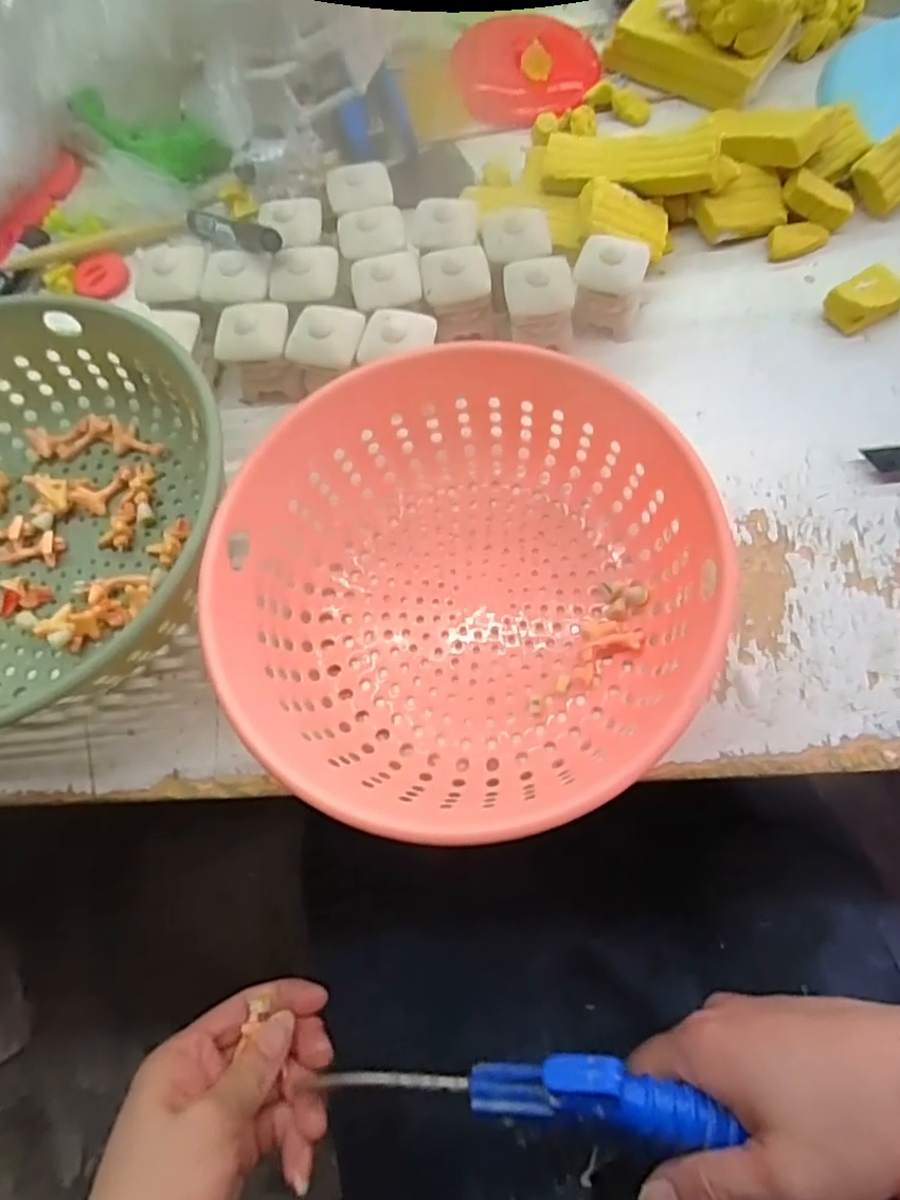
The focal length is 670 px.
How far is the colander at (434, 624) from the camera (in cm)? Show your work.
Edge pixels: (199, 583), (737, 583)
Actual size ≈ 26.3 cm
Size in pixels = 737 − 199 = 538 px
Distance from the camera = focal length × actual size ÷ size in pixels = 670 × 26.3 ÷ 538 = 32.8 cm
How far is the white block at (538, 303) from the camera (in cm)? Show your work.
Edge pixels: (551, 255), (551, 349)
Actual size ≈ 5.8 cm
Size in pixels = 349 − 255 = 94 px
Distance from the camera = focal length × actual size ÷ size in pixels = 670 × 5.8 ÷ 94 = 41.3 cm
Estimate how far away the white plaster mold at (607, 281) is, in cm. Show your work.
Edge pixels: (614, 235), (614, 340)
Actual size ≈ 6.5 cm
Size in pixels = 340 − 235 = 105 px
Distance from the camera = focal length × actual size ÷ size in pixels = 670 × 6.5 ÷ 105 = 41.5 cm
